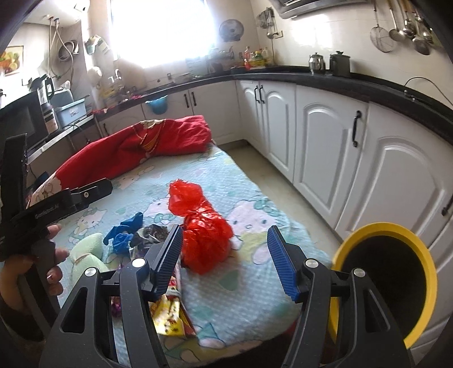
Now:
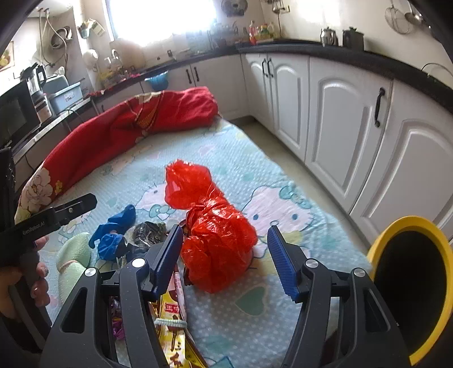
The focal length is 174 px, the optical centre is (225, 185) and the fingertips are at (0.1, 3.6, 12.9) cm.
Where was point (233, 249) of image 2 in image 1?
[216, 240]
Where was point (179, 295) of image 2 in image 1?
[177, 273]
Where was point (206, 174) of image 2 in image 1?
[199, 190]
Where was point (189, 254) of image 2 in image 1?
[185, 242]
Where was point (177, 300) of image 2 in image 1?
[175, 276]
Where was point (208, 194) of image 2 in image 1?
[200, 204]
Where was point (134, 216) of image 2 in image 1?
[142, 222]
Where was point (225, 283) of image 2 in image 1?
[210, 266]
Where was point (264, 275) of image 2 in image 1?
[239, 261]
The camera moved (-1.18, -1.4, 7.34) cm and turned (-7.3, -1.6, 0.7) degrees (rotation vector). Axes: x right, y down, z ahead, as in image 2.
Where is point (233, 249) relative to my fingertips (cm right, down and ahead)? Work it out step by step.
Same point in image 1: (216, 240)
Lens distortion: small
With the camera's turn undone = (216, 240) rotated by (7.3, 1.6, -0.7) degrees = (222, 216)
Disparity in y = 216 - 249 = -33 px
Pixels from centre = 216 - 185 = 31 px
Depth = (focal length * move down - pixels from centre * move ahead) / disparity = (174 * (-1.4) - 31 * 7.34) / (-33) = (-243.6 - 227.54) / (-33) = -471.14 / (-33) = 14.3 cm
Right of the camera ≈ 0.7 cm
Down from the camera ≈ 5.5 cm
From the fingertips = (right, down, depth) - fingertips = (0.7, 5.5, 14.3) - (0.1, 3.6, 12.9) = (0.6, 1.9, 1.4) cm
Is that point where the fingertips would close? no
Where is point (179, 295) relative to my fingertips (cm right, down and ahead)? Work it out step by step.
Same point in image 1: (177, 273)
Lens distortion: too large to triangulate
Depth by eye ≈ 12.8 cm
Right of the camera ≈ -4.0 cm
Down from the camera ≈ 9.8 cm
From the fingertips = (right, down, depth) - fingertips = (-4.0, 9.8, 12.8) - (0.1, 3.6, 12.9) = (-4.1, 6.2, -0.1) cm
Is that point where the fingertips would close? no
